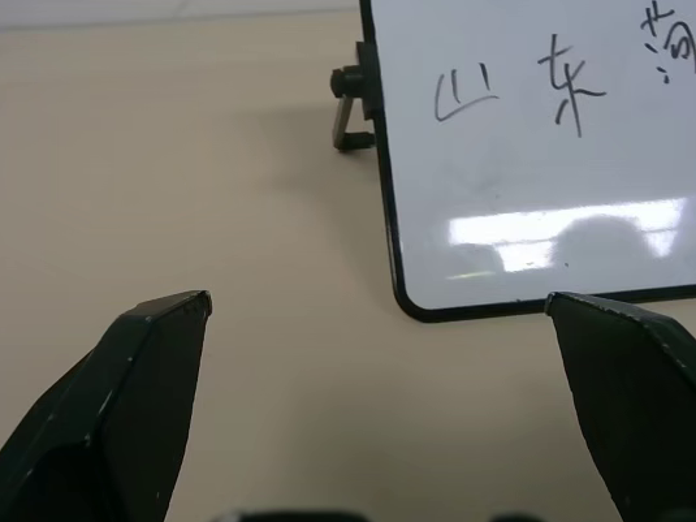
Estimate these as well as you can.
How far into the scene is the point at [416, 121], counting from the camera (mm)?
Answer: 227
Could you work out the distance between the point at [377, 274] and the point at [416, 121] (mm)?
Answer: 73
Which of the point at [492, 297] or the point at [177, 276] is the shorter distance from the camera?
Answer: point at [492, 297]
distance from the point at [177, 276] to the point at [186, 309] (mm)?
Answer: 170
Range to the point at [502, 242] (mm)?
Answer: 218
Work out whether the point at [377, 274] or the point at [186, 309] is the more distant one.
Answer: point at [377, 274]
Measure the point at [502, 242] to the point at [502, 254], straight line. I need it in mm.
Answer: 5
